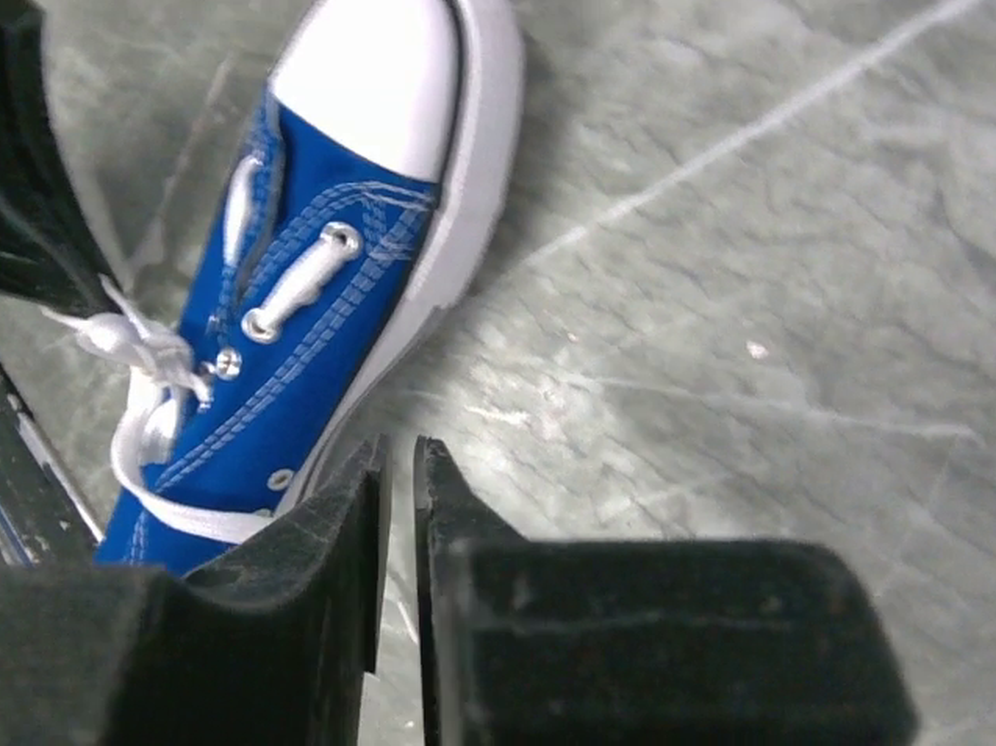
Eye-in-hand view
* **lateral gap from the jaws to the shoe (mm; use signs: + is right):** -11
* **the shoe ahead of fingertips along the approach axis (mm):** 61
